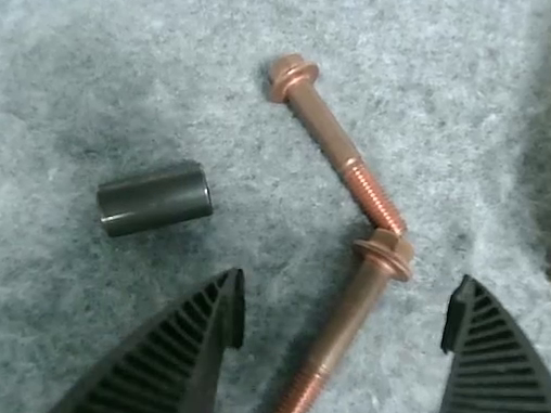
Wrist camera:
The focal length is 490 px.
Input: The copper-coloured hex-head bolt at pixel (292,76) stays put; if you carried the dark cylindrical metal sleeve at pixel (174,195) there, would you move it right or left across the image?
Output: right
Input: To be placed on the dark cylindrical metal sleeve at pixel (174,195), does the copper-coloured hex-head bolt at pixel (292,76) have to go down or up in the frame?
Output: down
